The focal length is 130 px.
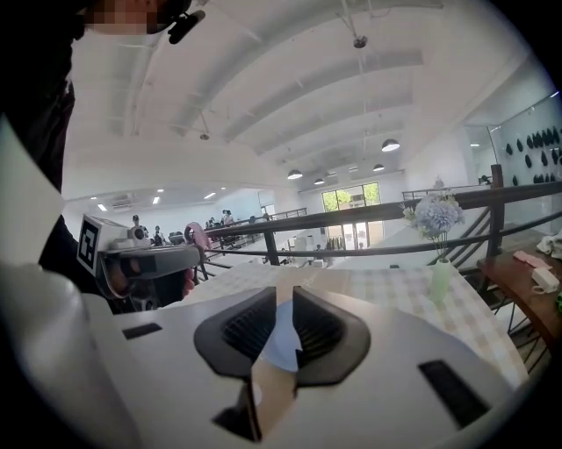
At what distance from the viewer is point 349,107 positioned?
2849 millimetres

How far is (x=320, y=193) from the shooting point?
668.8 cm

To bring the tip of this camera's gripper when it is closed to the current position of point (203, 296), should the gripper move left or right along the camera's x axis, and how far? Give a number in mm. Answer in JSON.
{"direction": "left", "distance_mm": 382}

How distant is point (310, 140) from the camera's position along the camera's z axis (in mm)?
4540

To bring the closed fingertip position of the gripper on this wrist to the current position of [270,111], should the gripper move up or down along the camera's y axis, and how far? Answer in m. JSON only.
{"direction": "up", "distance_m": 2.800}

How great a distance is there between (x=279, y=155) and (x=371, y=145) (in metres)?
3.996

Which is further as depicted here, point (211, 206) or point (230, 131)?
point (211, 206)

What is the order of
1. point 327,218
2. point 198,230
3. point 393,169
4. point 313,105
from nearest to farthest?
point 327,218 → point 198,230 → point 313,105 → point 393,169

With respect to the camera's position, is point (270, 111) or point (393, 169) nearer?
point (270, 111)

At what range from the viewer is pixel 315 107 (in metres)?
2.915

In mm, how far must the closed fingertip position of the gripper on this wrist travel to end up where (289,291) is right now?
459

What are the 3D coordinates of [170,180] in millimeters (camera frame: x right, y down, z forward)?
(-2662, -993, 2473)

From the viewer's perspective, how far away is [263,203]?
6018mm

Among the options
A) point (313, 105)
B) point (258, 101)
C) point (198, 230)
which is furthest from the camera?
point (313, 105)

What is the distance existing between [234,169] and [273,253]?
3.999 metres

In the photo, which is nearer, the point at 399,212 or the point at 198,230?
the point at 399,212

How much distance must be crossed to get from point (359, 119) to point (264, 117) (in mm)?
2992

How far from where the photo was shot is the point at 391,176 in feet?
17.391

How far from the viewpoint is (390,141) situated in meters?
2.566

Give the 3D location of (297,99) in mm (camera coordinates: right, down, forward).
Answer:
(300, -2891, 2443)

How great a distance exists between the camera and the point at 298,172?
4.278 metres

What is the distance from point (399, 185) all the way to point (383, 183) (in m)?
0.810

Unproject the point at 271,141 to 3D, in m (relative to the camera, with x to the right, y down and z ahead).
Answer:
(-0.464, -2.976, 4.420)

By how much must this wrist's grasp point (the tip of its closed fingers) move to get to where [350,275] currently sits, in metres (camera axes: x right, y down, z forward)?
(0.291, 0.176, 0.406)

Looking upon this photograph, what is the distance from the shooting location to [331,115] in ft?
10.647

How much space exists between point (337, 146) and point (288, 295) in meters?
5.701

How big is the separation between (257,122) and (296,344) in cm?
414.4
